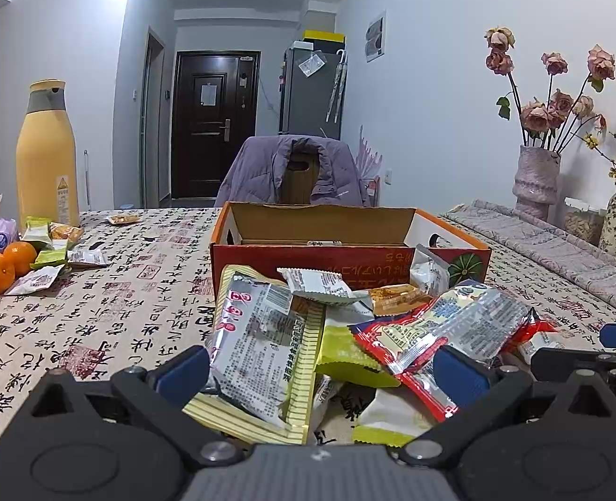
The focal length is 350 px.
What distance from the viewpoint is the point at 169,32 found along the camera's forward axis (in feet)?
11.862

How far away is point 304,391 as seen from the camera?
21.0 centimetres

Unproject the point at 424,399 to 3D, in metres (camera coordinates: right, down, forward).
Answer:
(0.070, 0.090, 0.192)

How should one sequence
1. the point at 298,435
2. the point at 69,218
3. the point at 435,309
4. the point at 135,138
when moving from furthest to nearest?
the point at 135,138 → the point at 69,218 → the point at 435,309 → the point at 298,435

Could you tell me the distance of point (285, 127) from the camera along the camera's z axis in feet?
10.208

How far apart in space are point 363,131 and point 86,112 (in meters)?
2.219

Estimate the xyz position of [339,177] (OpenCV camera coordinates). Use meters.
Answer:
(0.124, -0.293, 1.394)

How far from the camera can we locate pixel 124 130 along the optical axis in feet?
8.762

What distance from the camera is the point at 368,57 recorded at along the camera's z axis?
237.4 centimetres

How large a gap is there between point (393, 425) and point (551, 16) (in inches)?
48.78

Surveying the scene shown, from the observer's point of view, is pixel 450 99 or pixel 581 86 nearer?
pixel 581 86

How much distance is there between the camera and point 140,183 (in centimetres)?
334.8

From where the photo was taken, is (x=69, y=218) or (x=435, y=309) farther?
(x=69, y=218)

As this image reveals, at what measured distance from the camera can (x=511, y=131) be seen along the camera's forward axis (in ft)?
3.407

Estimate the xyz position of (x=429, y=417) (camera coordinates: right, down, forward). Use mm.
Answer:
(75, 104, 194)

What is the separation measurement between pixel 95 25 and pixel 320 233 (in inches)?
113.97

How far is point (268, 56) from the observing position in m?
4.274

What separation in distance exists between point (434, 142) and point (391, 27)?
3.301ft

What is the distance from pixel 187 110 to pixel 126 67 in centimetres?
194.9

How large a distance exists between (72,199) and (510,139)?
4.249ft

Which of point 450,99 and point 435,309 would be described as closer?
point 435,309

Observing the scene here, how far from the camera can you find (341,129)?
10.272 ft

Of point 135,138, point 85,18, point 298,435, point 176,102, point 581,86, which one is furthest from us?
point 176,102
